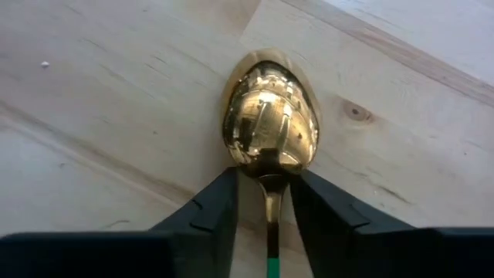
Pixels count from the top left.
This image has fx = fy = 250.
<question>In the wrist camera's image, what's the vertical gap between the spoon near (272, 115) and the gripper's pointing direction?</question>
<answer>Offset is 1.2 in up.</answer>
<question>From where this photo was taken, how far away is the spoon near (272, 115)?</question>
<answer>3.7 in from the camera.</answer>
